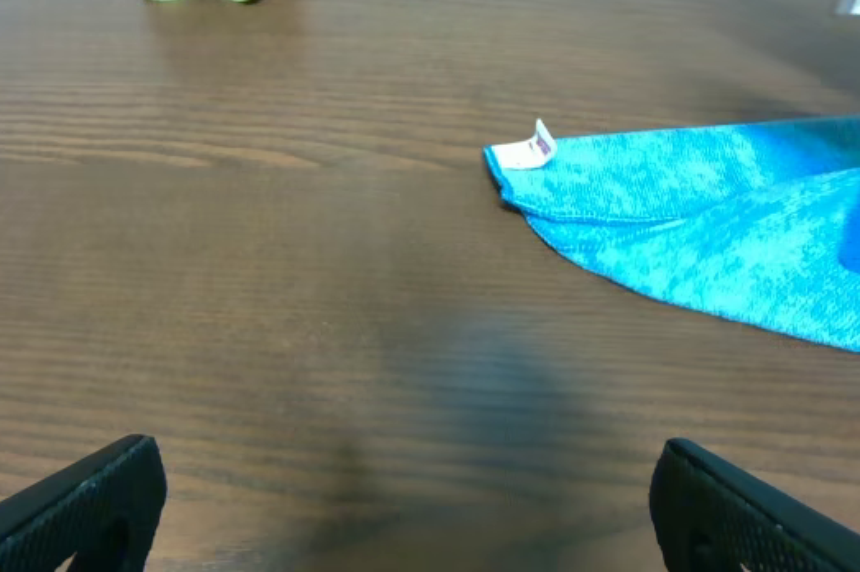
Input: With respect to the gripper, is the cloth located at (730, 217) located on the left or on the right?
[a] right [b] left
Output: [a]
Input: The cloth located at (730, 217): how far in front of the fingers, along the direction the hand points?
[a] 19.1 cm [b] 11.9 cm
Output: [a]
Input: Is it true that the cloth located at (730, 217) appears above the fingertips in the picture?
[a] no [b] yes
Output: [b]
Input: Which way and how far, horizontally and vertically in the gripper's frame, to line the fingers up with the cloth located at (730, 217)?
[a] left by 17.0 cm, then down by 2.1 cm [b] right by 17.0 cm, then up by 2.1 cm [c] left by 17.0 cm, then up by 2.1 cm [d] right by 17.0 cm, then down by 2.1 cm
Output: [d]
